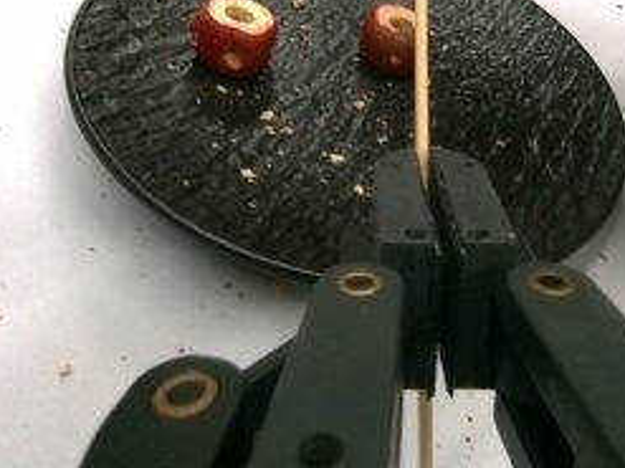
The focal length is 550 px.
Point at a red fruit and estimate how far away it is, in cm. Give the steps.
Pixel: (234, 26)
Edges: (195, 15), (269, 53)
Size in pixels = √((269 − 195)² + (53 − 15)²) = 83 px
True size ≈ 2.8 cm
Distance from the camera = focal length × true size ÷ size in pixels = 550 × 2.8 ÷ 83 = 18.6 cm
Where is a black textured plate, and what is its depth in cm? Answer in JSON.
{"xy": [241, 155], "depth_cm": 17.5}
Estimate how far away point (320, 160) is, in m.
0.185
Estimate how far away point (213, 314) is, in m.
0.151
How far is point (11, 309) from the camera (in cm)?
14.1
